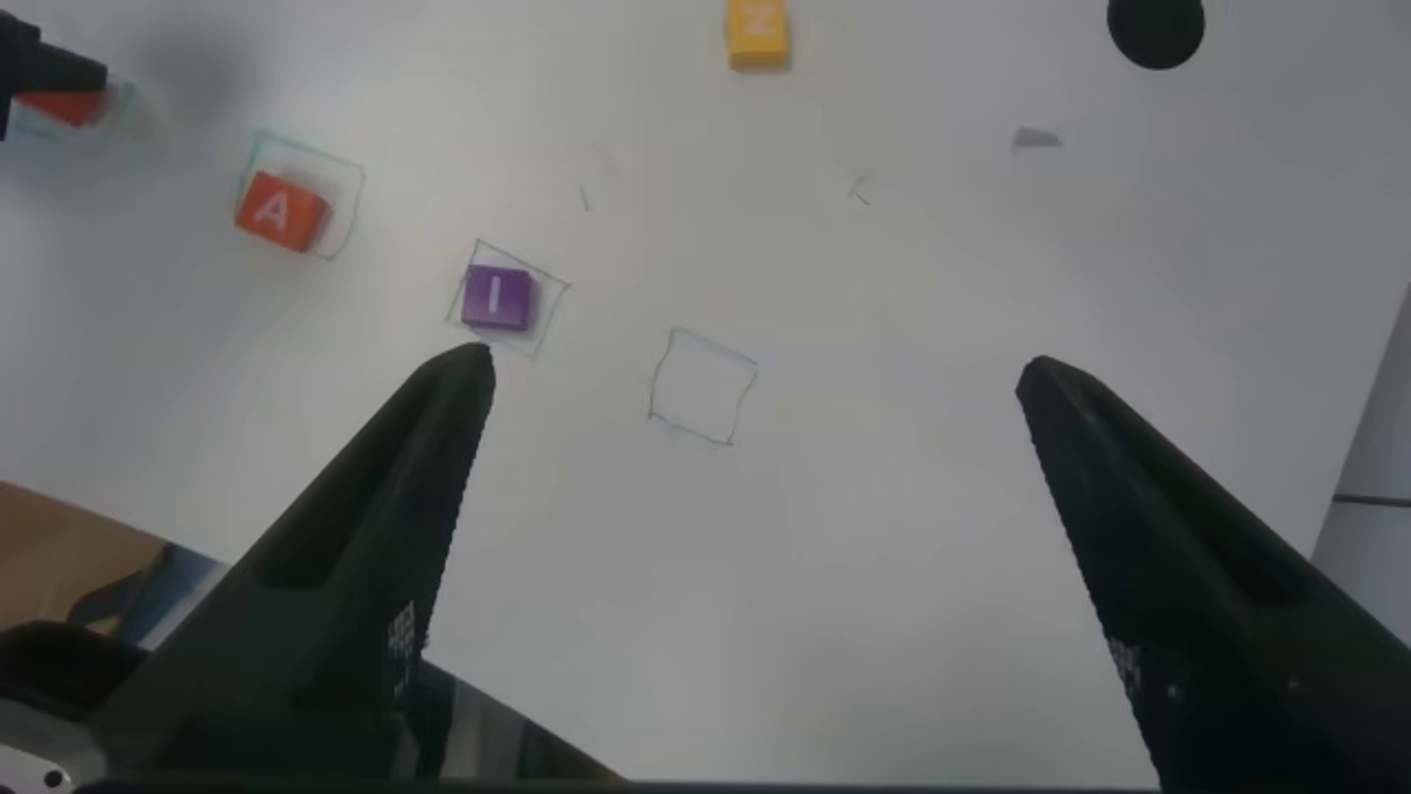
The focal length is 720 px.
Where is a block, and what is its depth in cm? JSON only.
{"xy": [281, 217], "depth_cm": 34.8}
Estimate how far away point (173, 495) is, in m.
0.355
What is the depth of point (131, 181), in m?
0.357
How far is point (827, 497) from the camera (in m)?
0.385
